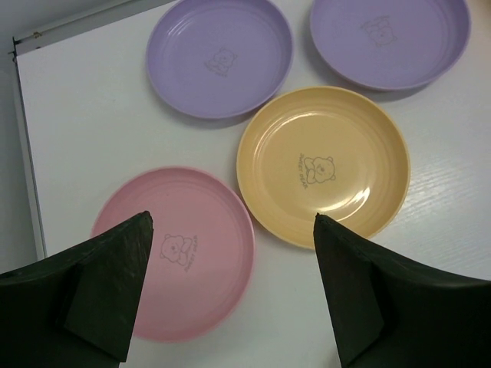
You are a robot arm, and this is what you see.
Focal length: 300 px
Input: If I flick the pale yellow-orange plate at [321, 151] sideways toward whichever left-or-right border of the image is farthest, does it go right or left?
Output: Left
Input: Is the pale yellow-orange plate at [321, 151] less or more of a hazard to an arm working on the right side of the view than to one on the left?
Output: More
